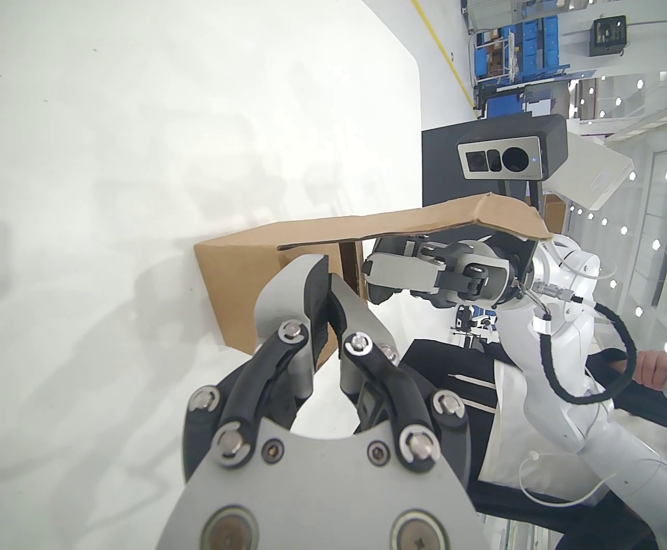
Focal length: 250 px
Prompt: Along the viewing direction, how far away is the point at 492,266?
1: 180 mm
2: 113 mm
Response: 1: 180 mm

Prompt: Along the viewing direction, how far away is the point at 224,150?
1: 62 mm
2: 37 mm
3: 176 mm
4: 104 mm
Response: 3: 176 mm

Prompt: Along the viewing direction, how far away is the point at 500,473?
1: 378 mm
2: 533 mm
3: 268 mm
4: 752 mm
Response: 2: 533 mm

